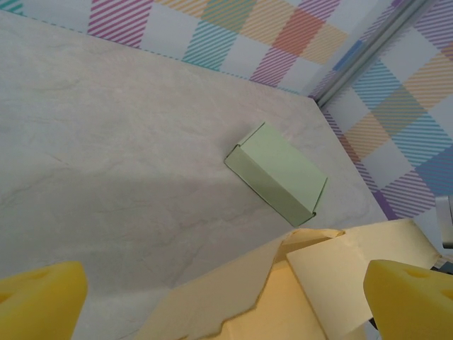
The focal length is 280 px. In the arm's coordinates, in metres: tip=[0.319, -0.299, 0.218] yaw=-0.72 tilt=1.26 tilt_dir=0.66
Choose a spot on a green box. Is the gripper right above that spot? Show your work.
Green box: pixel (277, 172)
Where the gripper would land: below the picture
Error right in the picture ≈ 0.175 m
Error up in the picture ≈ 0.239 m
Picture right, in the arm's axes = (cos(yaw), sin(yaw)) = (cos(-0.72), sin(-0.72)) = (0.752, -0.659)
Picture up, in the arm's axes = (-sin(yaw), cos(yaw)) = (0.659, 0.752)
Move = error right × picture right + error up × picture up = 0.175 × (0.752, -0.659) + 0.239 × (0.659, 0.752) = (0.289, 0.064) m
New position = tip + move = (0.319, -0.299) + (0.289, 0.064) = (0.608, -0.235) m
Distance to move = √(0.289² + 0.064²) = 0.296 m
Lined up (within 0.02 m)? 0.296 ≥ 0.02, so no
